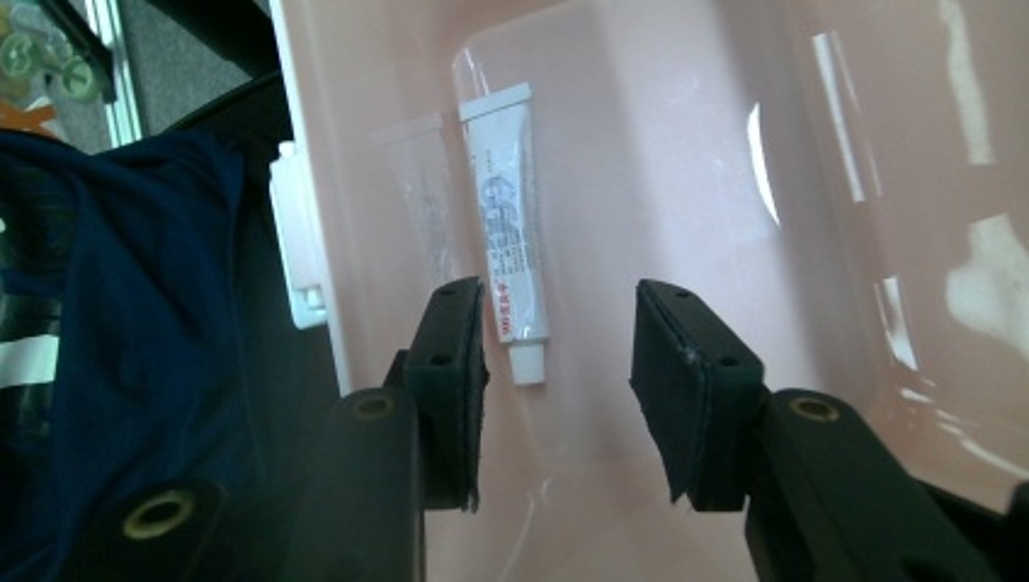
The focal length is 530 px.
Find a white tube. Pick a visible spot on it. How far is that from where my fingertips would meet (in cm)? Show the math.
Where the fingertips would meet: pixel (555, 321), depth ~ 11.2 cm
White tube: pixel (493, 115), depth ~ 23.3 cm
Forward = object depth - fingertip depth = 23.3 - 11.2 = 12.1 cm
Right of the fingertips ~ -1.8 cm
Down from the fingertips ~ -8.4 cm
Distance = sqrt(forward**2 + right**2 + down**2) = sqrt(12.1**2 + (-1.8)**2 + (-8.4)**2) = 14.8 cm
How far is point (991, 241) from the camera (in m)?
0.192
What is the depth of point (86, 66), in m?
1.181
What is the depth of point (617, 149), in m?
0.229
